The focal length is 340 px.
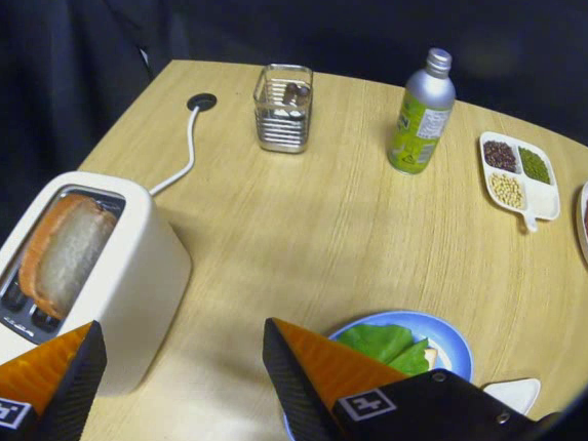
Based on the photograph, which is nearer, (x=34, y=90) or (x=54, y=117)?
(x=34, y=90)

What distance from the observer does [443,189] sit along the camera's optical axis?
456 millimetres

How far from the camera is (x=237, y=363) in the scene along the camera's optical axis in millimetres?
333

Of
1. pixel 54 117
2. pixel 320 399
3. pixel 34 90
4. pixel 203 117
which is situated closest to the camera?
pixel 320 399

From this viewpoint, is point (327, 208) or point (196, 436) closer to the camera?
point (196, 436)

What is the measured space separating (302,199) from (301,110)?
13.3cm

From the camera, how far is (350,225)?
0.43 meters

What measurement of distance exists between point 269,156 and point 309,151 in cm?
6.1

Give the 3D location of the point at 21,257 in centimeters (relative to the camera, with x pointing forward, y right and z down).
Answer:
(21.4, -22.4, 4.4)

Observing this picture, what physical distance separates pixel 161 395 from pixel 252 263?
208mm

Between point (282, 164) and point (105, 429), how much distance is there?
46.5 centimetres

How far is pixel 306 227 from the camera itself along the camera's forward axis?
16.91 inches

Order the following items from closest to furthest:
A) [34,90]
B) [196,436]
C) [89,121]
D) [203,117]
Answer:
[196,436] → [203,117] → [34,90] → [89,121]

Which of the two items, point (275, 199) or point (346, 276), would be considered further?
point (275, 199)

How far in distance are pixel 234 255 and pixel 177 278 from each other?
0.291 ft

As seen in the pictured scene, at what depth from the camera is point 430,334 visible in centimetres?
33.1

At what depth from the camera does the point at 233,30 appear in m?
0.72

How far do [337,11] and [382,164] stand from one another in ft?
1.29

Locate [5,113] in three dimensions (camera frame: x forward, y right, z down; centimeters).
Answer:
(54.9, -67.5, -29.6)

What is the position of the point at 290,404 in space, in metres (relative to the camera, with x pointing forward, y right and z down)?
(0.104, 0.005, 0.074)

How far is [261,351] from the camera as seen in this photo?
0.34 meters

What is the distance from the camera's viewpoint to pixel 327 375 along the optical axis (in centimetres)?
10.2

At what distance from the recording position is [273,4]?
1.980ft
